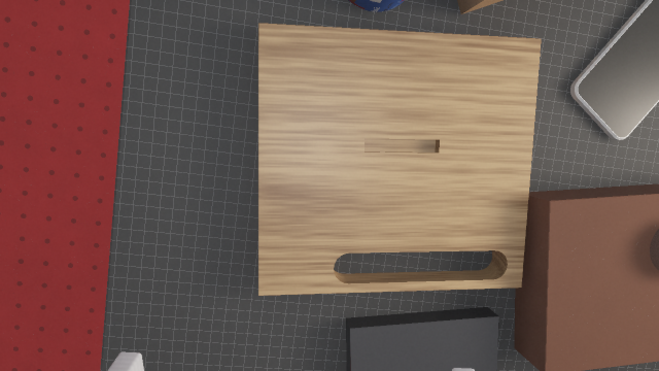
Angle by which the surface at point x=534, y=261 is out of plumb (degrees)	0
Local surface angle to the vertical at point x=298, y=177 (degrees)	90
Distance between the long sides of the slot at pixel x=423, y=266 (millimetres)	25
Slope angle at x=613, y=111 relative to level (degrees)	0
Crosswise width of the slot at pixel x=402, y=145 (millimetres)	10
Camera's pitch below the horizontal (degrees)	80
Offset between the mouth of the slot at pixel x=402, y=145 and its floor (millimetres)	8
